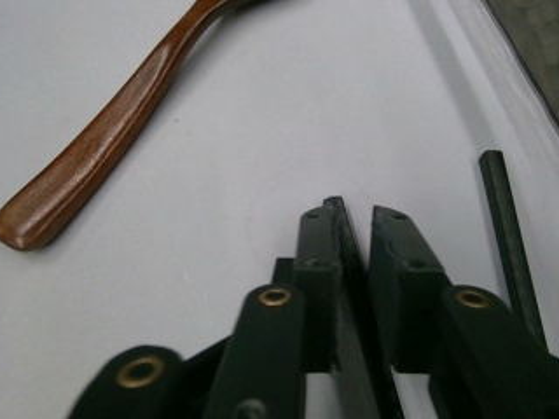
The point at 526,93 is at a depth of 132 millimeters.
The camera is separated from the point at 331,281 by 70 millimeters.
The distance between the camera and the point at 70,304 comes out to 110 millimeters.
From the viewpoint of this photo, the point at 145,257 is 115 millimeters away.
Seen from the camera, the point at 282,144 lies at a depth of 128 millimeters.
